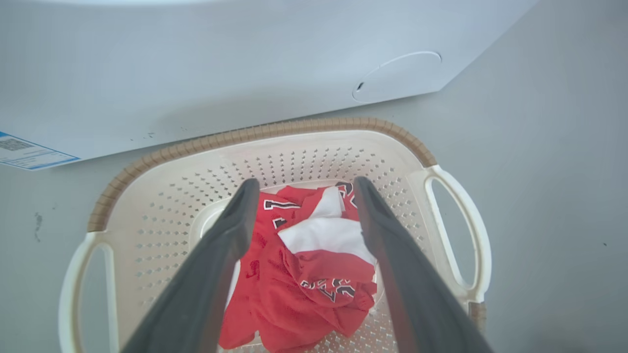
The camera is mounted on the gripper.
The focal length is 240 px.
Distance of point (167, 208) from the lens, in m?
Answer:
0.274 m
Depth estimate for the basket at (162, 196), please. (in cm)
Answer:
25.6 cm
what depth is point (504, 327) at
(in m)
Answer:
0.339 m
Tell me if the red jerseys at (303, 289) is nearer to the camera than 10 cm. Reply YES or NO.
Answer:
NO
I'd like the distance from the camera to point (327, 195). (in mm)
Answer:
276 mm
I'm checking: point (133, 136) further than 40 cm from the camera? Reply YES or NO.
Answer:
NO
